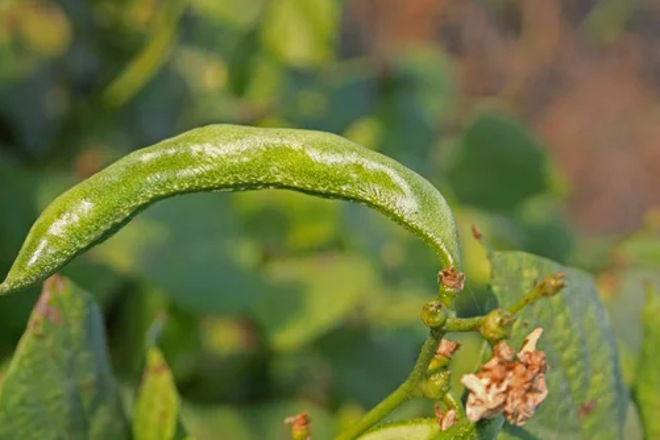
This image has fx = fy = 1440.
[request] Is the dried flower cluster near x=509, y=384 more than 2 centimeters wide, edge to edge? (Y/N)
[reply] N
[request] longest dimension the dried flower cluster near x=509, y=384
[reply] 1.3 centimeters or so.
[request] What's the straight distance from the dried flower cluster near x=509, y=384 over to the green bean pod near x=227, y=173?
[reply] Looks like 4.8 centimeters.
